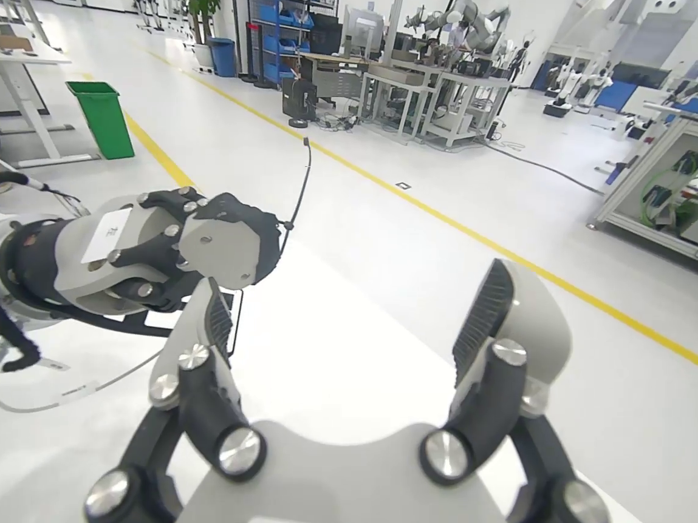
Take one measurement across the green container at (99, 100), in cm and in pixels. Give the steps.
Real span ≈ 24.4 cm
Opposite edges: (88, 125), (120, 108)
Span in pixels = √((120 - 88)² + (125 - 108)²) = 36 px
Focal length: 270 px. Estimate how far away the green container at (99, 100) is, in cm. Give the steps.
Distance = focal length × real span / span in pixels = 270 × 24.4 / 36 = 183.0 cm
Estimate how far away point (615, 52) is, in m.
4.613
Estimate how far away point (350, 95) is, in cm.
392.7
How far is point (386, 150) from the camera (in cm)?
325.0
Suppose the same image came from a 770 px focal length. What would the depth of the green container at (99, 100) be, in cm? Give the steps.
Distance = focal length × real span / span in pixels = 770 × 24.4 / 36 = 521.9 cm
